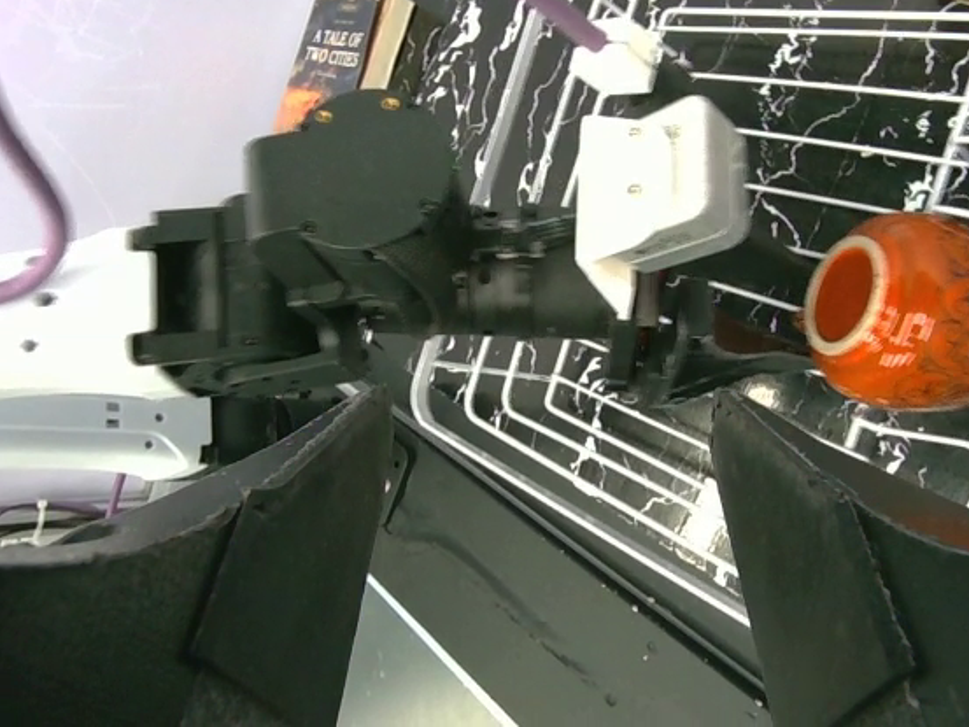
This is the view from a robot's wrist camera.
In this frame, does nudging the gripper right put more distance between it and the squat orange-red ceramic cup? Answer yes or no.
No.
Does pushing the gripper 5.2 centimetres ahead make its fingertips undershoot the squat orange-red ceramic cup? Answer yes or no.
Yes.
